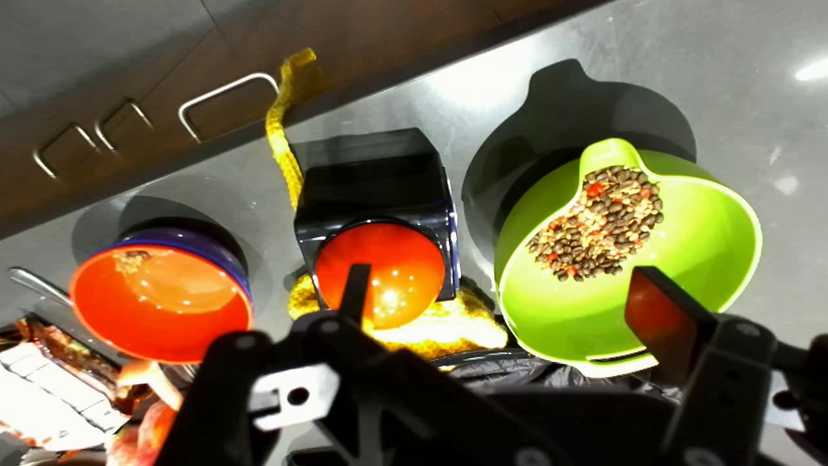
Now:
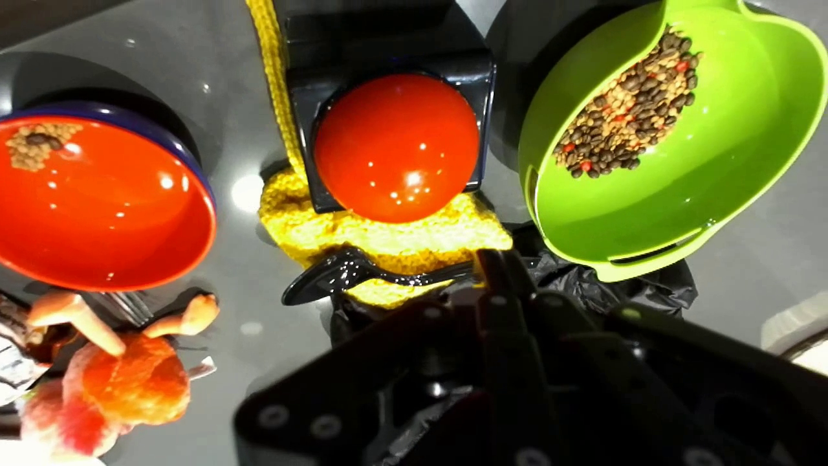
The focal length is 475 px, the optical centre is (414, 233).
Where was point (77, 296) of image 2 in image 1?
[154, 363]
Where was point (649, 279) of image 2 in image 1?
[640, 377]
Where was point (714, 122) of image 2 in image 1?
[684, 238]
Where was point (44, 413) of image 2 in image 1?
[124, 455]
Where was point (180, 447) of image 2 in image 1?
out of view
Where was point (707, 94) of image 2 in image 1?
[673, 215]
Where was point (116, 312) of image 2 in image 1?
[183, 375]
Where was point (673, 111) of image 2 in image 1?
[645, 228]
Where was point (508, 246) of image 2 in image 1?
[503, 340]
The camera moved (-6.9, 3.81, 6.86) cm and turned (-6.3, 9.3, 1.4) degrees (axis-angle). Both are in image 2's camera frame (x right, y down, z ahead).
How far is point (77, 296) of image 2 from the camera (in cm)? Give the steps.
In image 1: (154, 363)
Lens distortion: small
Without the rotation = (154, 363) rotated by (6.3, -9.3, -1.4) degrees = (55, 327)
Parallax in y = 327 - 296 = 31 px
Pixels from centre = 327 - 233 = 94 px
Depth = (focal length * move down - pixels from centre * move ahead) / parallax = (475 * 3.81 - 94 * 6.86) / 31 = (1809.75 - 644.84) / 31 = 1164.91 / 31 = 37.6 cm
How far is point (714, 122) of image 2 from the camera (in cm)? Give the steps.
In image 1: (684, 238)
Lens distortion: small
Without the rotation = (684, 238) rotated by (6.3, -9.3, -1.4) degrees = (590, 182)
Parallax in x = 590 - 714 = -124 px
Pixels from centre = 590 - 414 = 176 px
Depth = (focal length * move right - pixels from centre * move ahead) / parallax = (475 * (-6.9) - 176 * 6.86) / (-124) = (-3277.5 - 1207.36) / (-124) = -4484.86 / (-124) = 36.2 cm
